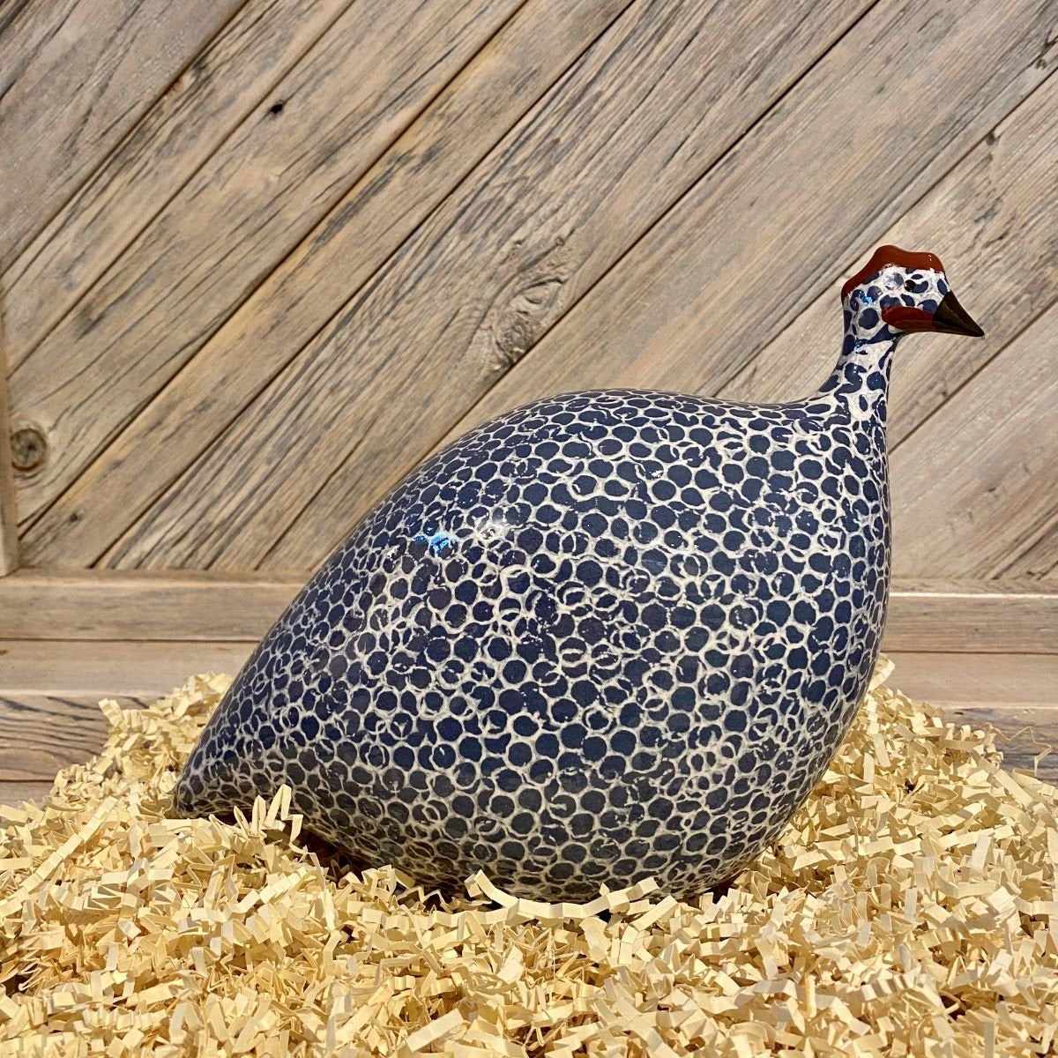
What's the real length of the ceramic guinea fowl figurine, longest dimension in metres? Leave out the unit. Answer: 0.280
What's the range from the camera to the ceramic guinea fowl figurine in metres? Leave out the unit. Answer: 0.462
